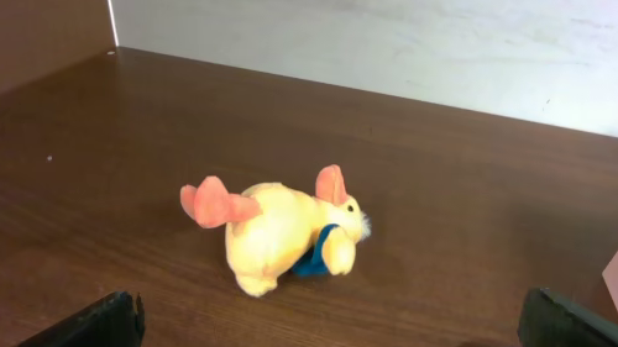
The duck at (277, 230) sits 267 millimeters from the camera.
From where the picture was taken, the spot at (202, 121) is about 508 millimeters away.
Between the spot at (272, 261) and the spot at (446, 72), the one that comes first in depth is the spot at (272, 261).
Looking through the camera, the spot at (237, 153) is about 450 millimeters away.
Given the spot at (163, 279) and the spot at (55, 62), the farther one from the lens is the spot at (55, 62).
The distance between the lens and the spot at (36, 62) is 582 millimeters.
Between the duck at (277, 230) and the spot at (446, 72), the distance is 415 millimeters.
